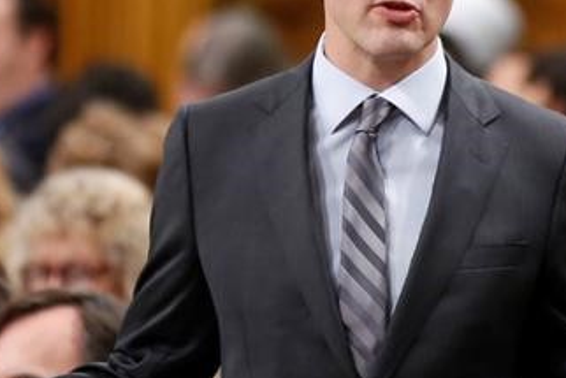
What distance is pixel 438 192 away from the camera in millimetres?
5478

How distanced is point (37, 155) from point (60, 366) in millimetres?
7512

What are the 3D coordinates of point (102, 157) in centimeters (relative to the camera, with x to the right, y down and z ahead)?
(-46, -8, 1270)

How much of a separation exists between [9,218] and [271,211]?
7106mm

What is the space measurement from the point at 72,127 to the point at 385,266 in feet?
25.1

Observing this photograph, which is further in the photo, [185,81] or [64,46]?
[64,46]

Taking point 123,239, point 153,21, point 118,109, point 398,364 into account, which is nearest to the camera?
point 398,364

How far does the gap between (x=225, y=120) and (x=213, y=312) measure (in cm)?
22

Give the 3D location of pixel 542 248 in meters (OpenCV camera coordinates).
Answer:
(0.29, 0.07, 5.52)

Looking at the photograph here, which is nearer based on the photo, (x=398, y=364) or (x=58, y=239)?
(x=398, y=364)

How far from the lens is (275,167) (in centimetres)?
559

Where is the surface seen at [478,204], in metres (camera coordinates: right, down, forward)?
(0.21, 0.02, 5.49)

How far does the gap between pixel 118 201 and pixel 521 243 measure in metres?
5.03

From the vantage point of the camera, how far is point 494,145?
5.59m

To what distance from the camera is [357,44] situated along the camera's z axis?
5547 mm

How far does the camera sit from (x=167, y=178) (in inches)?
226

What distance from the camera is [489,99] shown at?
225 inches

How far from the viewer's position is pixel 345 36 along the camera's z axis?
5586 mm

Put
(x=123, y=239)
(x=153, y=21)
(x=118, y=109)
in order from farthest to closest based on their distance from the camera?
(x=153, y=21) → (x=118, y=109) → (x=123, y=239)

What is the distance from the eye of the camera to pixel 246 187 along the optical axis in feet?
18.3

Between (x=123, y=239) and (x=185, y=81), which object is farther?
(x=185, y=81)

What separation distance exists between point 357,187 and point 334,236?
0.21ft

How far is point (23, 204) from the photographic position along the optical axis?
11.1m
